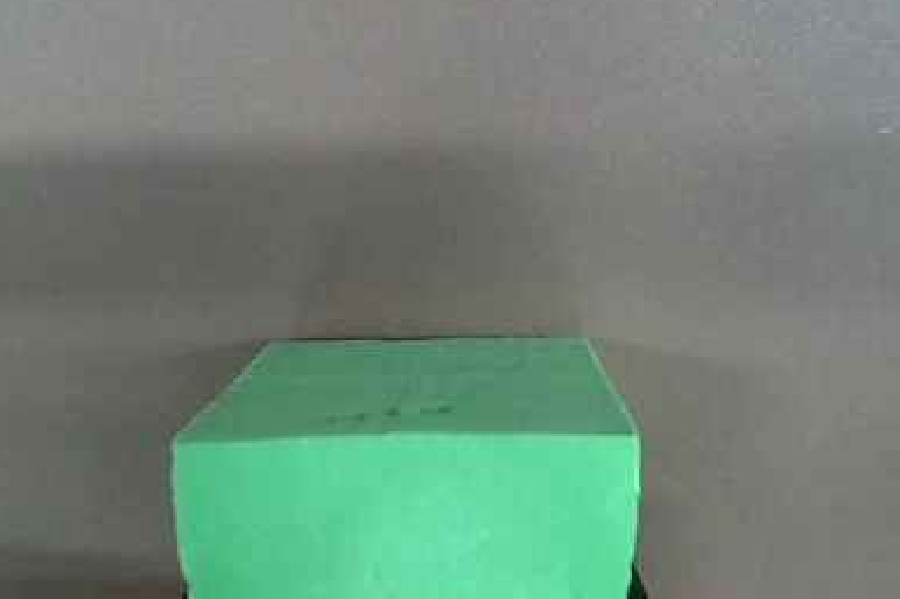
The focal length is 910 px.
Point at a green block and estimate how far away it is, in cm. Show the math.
Location: (406, 513)
Opposite edges: (185, 571), (628, 571)
Size in pixels = 628 − 185 = 443 px
True size ≈ 5.8 cm
Depth = focal length × true size ÷ size in pixels = 910 × 5.8 ÷ 443 = 11.9 cm
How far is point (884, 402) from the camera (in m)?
0.174
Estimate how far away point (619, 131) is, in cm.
16.9
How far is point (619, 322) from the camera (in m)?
0.175
